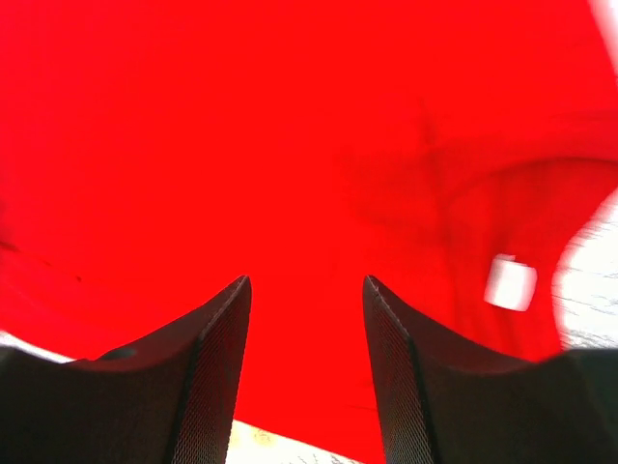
**Question:** Should the small white label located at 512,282 go left or right, in this view, to end up in line with the gripper?
**Answer:** Left.

**Question:** Measured against the red cloth located at 305,147, does the small white label sit left or right in the frame?
**Answer:** Right.

**Question:** As seen in the frame, should the small white label be carried up or down to reach the red cloth located at 305,147?
**Answer:** Up.

